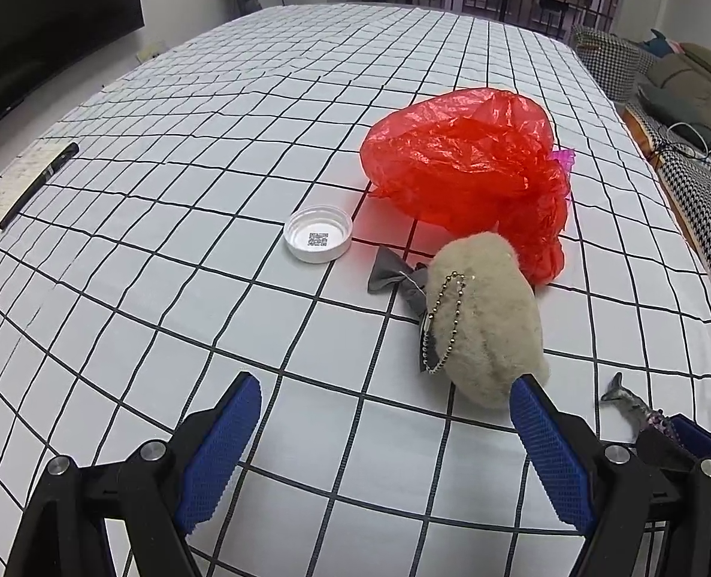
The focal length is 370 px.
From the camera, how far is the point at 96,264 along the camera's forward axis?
211mm

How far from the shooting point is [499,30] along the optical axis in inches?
25.22

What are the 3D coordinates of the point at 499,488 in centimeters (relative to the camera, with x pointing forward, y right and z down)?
(13.0, 5.9, 8.5)

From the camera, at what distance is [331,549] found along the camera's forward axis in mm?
118

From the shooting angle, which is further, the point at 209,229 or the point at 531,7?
the point at 531,7

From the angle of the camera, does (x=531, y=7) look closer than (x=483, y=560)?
No

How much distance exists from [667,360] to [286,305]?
8.92 inches

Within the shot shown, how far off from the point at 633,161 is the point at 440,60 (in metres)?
0.300

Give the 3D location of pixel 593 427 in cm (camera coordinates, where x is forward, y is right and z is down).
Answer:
(14.2, 11.4, 6.9)

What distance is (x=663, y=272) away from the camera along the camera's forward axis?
199 mm

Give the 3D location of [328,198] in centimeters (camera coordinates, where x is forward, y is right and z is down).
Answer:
(24.4, -1.9, -6.1)

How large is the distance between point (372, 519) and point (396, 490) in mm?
16

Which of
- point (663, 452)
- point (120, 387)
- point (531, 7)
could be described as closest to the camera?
point (663, 452)

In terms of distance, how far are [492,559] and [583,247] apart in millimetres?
200

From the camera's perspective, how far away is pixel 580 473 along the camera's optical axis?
0.210 ft

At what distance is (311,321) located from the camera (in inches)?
7.28

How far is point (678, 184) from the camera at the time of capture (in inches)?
31.71

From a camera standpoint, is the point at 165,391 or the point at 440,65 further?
the point at 440,65

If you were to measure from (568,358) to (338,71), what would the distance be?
0.414m

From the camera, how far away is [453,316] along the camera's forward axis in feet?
0.420

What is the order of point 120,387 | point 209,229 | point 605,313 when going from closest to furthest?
point 120,387 → point 605,313 → point 209,229

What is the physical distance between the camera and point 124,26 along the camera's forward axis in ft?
3.196

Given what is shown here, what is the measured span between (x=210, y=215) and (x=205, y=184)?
4.1 cm
